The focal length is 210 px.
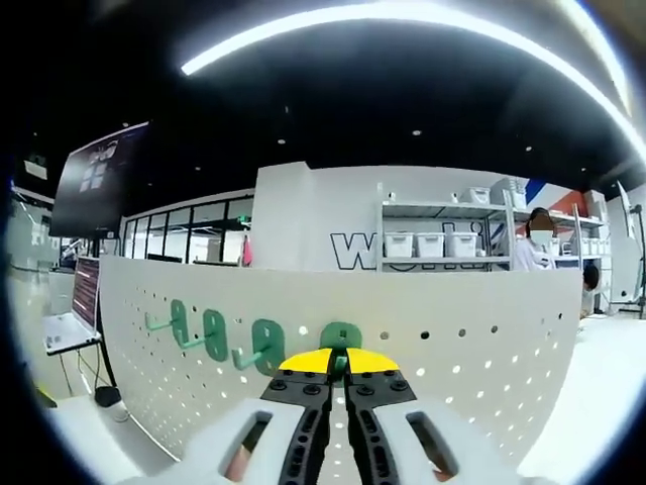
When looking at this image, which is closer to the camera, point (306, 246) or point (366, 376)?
point (366, 376)

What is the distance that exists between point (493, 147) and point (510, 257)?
1404 millimetres

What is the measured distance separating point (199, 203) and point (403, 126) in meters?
3.95

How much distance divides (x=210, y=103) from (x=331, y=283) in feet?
8.34

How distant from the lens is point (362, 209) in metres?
2.65

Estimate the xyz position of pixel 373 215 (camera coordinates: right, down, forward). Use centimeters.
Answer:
(47.8, -41.4, 261.6)

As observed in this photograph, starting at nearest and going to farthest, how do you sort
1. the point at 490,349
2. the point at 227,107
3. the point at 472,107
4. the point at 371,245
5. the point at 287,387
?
the point at 287,387 < the point at 490,349 < the point at 472,107 < the point at 227,107 < the point at 371,245

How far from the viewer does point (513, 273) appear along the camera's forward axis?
108mm

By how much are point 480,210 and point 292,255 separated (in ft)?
7.56

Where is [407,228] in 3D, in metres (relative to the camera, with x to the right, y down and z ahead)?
(0.855, -0.240, 2.448)

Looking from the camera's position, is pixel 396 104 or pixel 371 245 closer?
pixel 396 104

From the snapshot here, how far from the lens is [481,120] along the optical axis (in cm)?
162.2

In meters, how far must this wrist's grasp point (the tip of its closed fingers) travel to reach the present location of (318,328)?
0.02

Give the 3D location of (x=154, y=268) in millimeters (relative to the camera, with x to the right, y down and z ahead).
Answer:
(-191, 20, 165)

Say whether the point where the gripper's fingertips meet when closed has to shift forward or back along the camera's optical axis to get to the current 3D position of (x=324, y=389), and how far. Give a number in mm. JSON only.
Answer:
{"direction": "back", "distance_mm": 59}

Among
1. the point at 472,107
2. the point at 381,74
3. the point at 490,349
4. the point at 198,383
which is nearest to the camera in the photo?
the point at 490,349

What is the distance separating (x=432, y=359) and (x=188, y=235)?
4.84 m

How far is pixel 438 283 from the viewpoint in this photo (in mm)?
118

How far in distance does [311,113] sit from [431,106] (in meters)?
1.27

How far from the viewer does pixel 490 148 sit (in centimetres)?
196.6

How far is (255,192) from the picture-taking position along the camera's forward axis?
2811mm

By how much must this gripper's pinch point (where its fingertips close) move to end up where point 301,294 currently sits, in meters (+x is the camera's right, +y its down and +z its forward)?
(-0.033, -0.026, 0.005)

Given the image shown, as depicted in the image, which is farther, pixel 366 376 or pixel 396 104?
pixel 396 104

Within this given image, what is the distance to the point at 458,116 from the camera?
1.69 m

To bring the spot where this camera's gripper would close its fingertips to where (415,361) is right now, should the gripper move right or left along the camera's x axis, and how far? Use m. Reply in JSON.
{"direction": "right", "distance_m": 0.039}

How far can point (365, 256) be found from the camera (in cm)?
256.2

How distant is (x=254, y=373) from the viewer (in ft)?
0.43
